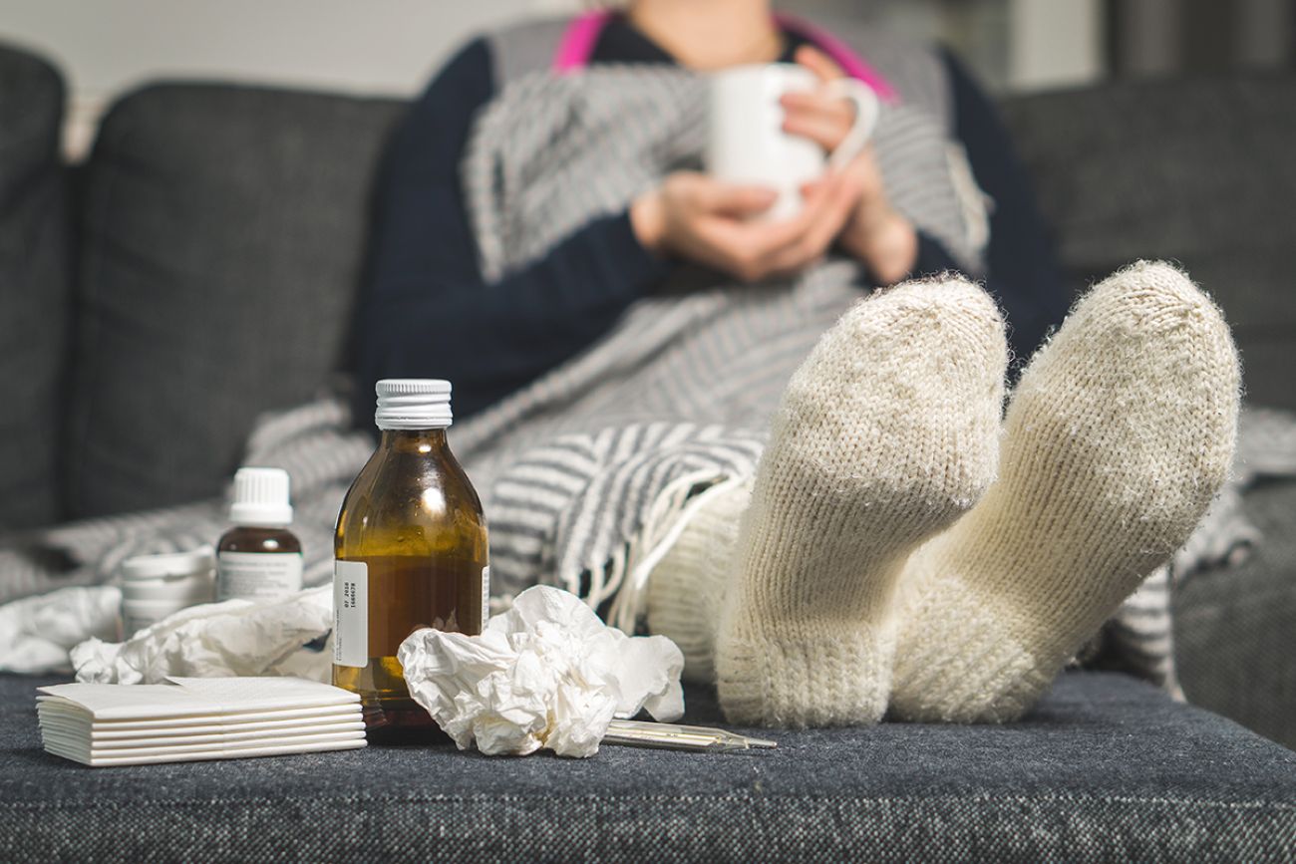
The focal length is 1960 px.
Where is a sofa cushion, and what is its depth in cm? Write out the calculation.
Pixel: (211, 279)
Endpoints: (111, 512), (285, 92)
Span in the image = √((285 − 111)² + (512 − 92)²) = 455 px
Actual span ≈ 39.2 cm
Distance from the camera = focal length × actual span / span in the image = 1960 × 39.2 / 455 = 168.9 cm
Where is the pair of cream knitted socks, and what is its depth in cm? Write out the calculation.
Pixel: (954, 512)
Endpoints: (690, 668), (1229, 336)
Span in the image = √((1229 − 690)² + (668 − 336)²) = 633 px
Actual span ≈ 29.8 cm
Distance from the camera = focal length × actual span / span in the image = 1960 × 29.8 / 633 = 92.3 cm
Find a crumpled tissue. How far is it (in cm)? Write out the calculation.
Pixel: (542, 677)
Endpoints: (407, 679), (679, 674)
Span in the image = √((679 − 407)² + (679 − 674)²) = 272 px
Actual span ≈ 12.1 cm
Distance from the camera = focal length × actual span / span in the image = 1960 × 12.1 / 272 = 87.2 cm
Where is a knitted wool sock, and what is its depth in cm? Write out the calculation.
Pixel: (1071, 500)
Endpoints: (931, 718), (1203, 294)
Span in the image = √((1203 − 931)² + (718 − 294)²) = 504 px
Actual span ≈ 24.1 cm
Distance from the camera = focal length × actual span / span in the image = 1960 × 24.1 / 504 = 93.7 cm
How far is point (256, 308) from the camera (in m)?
1.673
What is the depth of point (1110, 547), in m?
0.933
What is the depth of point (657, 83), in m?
1.639
